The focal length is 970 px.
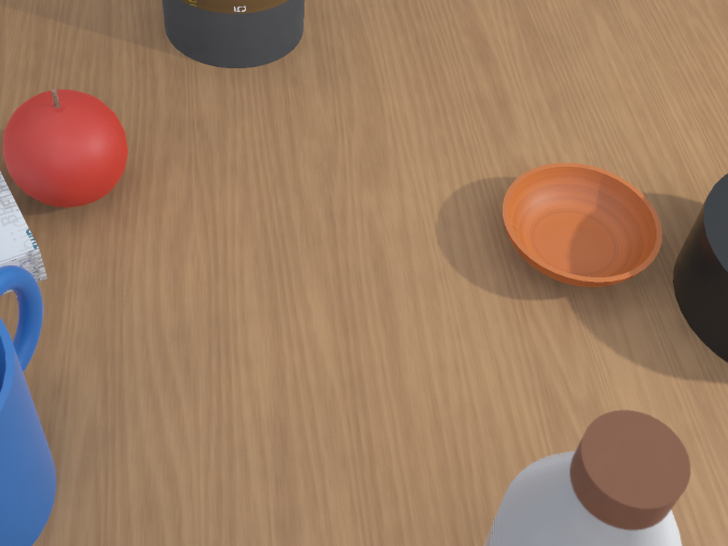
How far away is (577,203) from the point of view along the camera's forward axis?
1.766 ft

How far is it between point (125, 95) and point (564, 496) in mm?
395

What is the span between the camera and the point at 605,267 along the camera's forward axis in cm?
51.2

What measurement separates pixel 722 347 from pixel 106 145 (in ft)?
1.057

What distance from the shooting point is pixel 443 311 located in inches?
19.31

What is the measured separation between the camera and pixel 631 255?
0.514 metres

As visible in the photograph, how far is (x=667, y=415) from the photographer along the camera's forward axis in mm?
461

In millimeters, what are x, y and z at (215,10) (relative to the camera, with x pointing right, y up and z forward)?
(-86, 152, 566)

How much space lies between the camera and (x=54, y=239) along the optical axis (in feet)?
1.644

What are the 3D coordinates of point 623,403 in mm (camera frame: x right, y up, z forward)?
(124, -63, 463)

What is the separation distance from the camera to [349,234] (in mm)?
519

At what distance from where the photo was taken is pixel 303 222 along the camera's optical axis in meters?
0.522

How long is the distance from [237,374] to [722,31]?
426mm

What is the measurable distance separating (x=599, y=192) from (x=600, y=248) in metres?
0.035

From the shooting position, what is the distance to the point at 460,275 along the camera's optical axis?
50.6 centimetres

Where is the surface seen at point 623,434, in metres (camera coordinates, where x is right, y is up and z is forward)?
(0.071, -0.045, 0.266)
